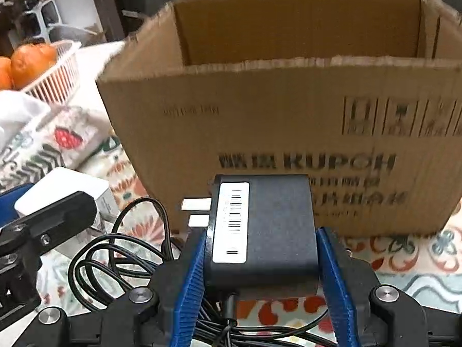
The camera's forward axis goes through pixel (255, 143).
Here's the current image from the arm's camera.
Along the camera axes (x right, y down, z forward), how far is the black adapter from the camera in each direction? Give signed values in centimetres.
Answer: [0.0, 3.1, 10.8]
